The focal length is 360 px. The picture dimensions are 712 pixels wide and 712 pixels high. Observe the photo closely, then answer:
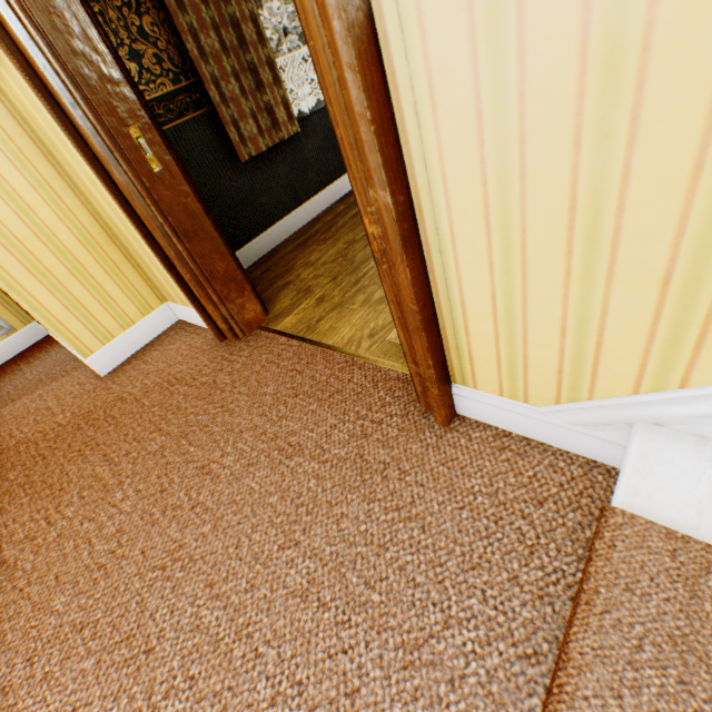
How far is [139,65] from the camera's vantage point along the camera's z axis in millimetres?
2285

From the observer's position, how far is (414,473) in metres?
1.23

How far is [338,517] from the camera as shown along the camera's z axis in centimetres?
120

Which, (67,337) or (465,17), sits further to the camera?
(67,337)

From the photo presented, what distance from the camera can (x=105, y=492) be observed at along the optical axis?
165cm

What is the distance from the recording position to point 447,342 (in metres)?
1.12

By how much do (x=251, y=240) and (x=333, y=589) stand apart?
9.32ft

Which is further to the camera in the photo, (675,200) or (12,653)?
(12,653)

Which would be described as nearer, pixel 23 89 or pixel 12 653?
pixel 12 653

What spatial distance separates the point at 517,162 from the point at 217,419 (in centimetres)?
163

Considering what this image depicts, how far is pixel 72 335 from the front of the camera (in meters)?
2.33

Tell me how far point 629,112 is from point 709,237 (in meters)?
0.24

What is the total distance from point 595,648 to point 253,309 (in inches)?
83.5

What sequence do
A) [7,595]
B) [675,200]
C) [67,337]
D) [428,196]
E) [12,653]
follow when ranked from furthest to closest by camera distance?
[67,337] > [7,595] > [12,653] > [428,196] > [675,200]

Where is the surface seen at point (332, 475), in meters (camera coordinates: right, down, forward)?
(-0.09, 0.45, 1.33)

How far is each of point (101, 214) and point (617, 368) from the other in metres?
2.80

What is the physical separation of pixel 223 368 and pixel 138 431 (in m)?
0.54

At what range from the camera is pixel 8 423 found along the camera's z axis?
2.44m

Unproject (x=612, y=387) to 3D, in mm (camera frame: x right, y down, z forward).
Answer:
(632, 78, 877)

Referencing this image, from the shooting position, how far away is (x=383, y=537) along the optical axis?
1.11 metres

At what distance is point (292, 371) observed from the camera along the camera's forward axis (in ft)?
6.13

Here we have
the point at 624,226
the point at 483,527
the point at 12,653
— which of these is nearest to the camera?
the point at 624,226

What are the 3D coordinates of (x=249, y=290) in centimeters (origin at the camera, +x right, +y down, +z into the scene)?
(-66, -40, 221)
